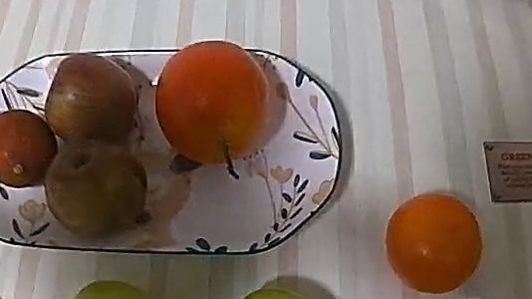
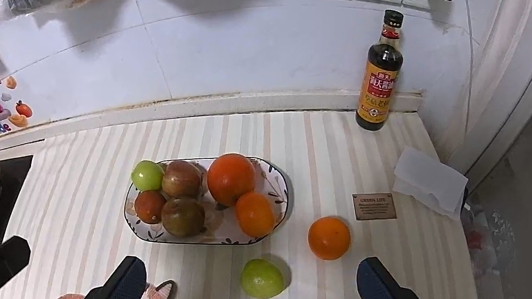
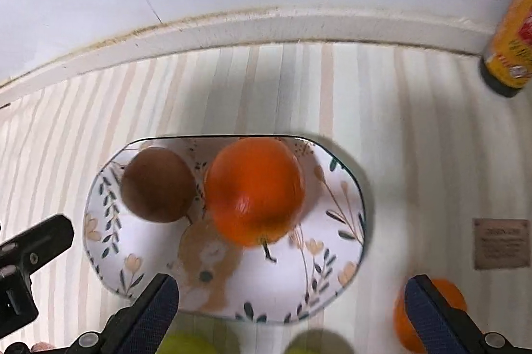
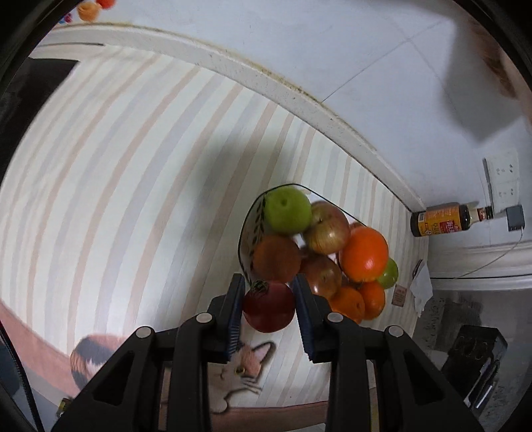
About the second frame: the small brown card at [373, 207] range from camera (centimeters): 42.2
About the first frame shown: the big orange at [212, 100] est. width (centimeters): 8.0
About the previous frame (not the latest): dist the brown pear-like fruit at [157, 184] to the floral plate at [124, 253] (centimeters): 10.0
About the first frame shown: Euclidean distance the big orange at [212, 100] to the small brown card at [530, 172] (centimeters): 23.5
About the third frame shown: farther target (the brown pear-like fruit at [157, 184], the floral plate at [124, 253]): floral plate
